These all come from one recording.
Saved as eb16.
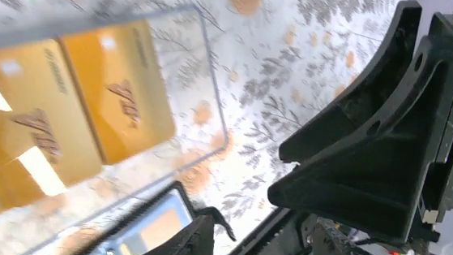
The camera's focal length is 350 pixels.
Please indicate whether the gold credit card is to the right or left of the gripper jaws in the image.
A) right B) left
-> B
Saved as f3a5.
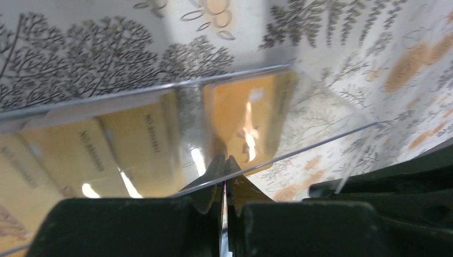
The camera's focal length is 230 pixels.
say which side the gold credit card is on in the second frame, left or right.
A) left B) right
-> A
